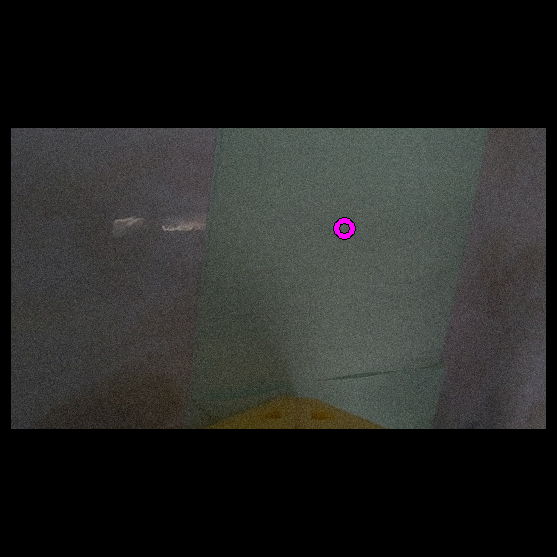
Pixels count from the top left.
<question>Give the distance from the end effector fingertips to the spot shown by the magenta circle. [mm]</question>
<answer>51 mm.</answer>
